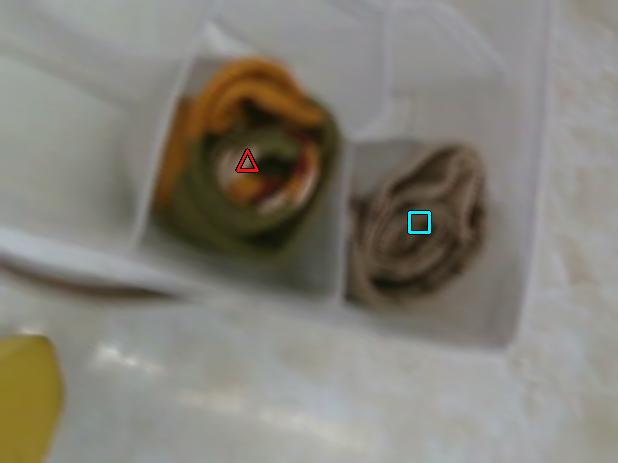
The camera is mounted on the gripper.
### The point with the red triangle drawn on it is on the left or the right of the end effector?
Left

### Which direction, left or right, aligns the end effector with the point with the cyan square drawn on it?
Right

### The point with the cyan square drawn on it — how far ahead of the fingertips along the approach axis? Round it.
Roughly 6 inches

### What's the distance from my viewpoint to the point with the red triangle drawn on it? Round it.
Roughly 8 inches

